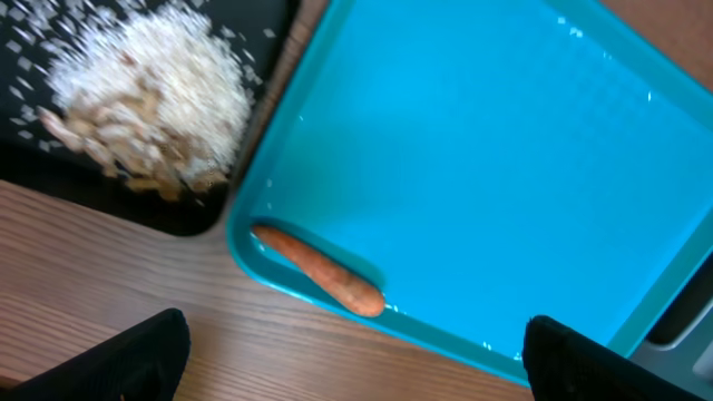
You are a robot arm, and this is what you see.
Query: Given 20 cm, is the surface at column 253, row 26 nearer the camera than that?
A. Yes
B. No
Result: B
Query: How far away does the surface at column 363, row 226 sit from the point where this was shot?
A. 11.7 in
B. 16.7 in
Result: A
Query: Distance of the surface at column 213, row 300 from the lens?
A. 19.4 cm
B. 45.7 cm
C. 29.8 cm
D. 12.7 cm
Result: C
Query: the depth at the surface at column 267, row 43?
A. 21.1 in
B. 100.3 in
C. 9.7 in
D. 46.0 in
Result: C
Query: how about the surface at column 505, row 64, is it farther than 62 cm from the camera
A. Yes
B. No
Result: B
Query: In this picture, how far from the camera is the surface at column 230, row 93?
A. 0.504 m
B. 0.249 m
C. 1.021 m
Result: B
